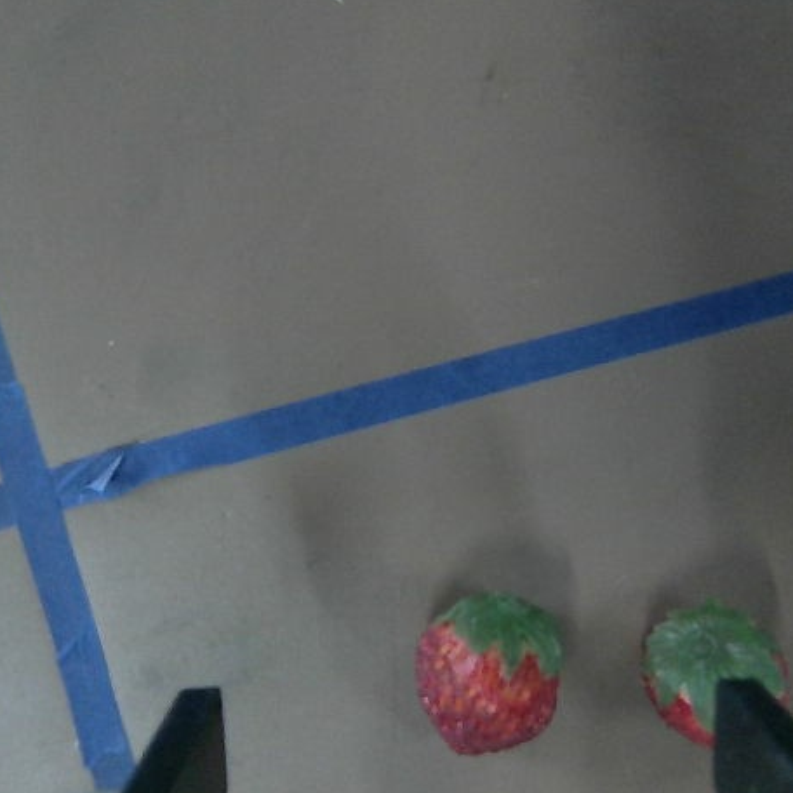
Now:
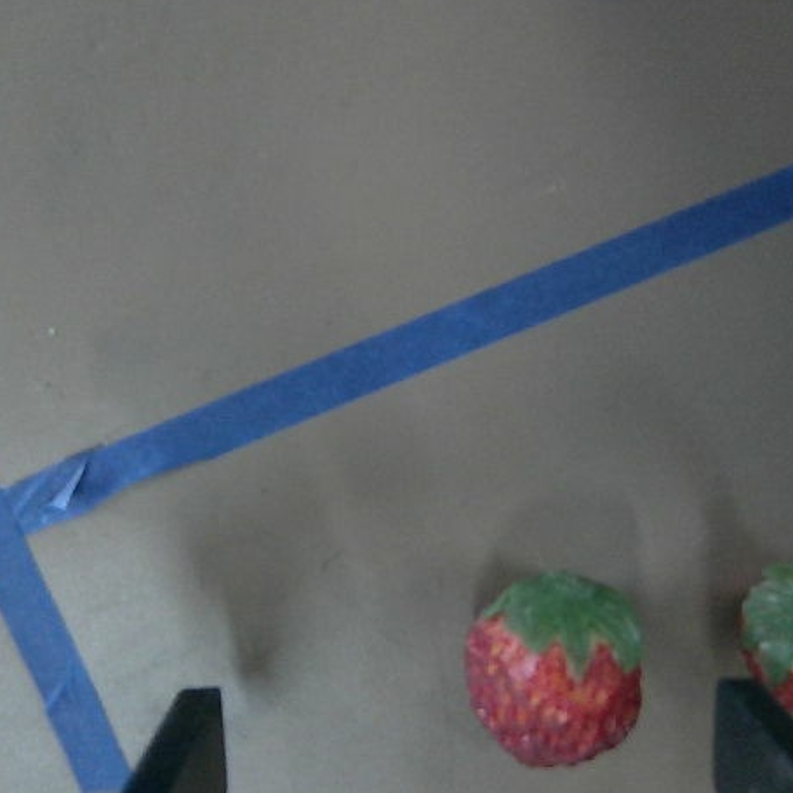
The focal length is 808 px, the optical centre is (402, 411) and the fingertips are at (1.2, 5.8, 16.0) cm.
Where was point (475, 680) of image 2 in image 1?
[424, 673]
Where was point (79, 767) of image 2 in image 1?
[78, 711]
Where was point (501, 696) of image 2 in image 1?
[444, 687]
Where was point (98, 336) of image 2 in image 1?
[149, 352]
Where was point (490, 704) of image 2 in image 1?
[434, 693]
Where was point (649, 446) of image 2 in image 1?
[587, 500]
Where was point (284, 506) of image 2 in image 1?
[282, 512]
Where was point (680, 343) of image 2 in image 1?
[622, 420]
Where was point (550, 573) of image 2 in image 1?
[495, 592]
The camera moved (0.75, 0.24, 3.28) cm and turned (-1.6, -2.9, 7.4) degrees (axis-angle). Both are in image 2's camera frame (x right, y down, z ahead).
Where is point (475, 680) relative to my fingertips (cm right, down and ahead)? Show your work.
In image 1: (424, 673)
Lens distortion: small
Corrected for the turn = (424, 673) rotated by (1.6, 2.9, -7.4) degrees = (497, 642)
Shift in y = 642 - 680 = -38 px
Pixels from centre = 642 - 411 = 231 px
Depth = (focal length × move down - pixels from centre × move ahead) / shift = (808 × 0.24 - 231 × 3.28) / (-38) = (193.92 - 757.68) / (-38) = -563.76 / (-38) = 14.8 cm
Right of the camera = (x - centre x) × depth / focal length = (475 - 402) × 14.8 / 808 = 1.3 cm
Down from the camera = (y - centre y) × depth / focal length = (680 - 411) × 14.8 / 808 = 4.9 cm
From the fingertips = (right, down, depth) - fingertips = (1.3, 4.9, 14.8) - (1.2, 5.8, 16.0) = (0.1, -0.9, -1.2) cm
Between the fingers? yes
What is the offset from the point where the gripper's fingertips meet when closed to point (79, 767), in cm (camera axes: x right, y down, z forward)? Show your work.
In image 1: (78, 711)
Lens distortion: small
Corrected for the turn = (78, 711) rotated by (1.6, 2.9, -7.4) degrees = (166, 716)
Shift in x = 166 - 79 = 87 px
Pixels from centre = 166 - 402 = -236 px
Depth = (focal length × move right - pixels from centre × move ahead) / shift = (808 × 0.75 - (-236) × 3.28) / 87 = (606 - (-774.08)) / 87 = 1380.08 / 87 = 15.9 cm
Right of the camera = (x - centre x) × depth / focal length = (79 - 402) × 15.9 / 808 = -6.4 cm
Down from the camera = (y - centre y) × depth / focal length = (767 - 411) × 15.9 / 808 = 7.0 cm
From the fingertips = (right, down, depth) - fingertips = (-6.4, 7.0, 15.9) - (1.2, 5.8, 16.0) = (-7.6, 1.2, -0.1) cm
Between the fingers? no
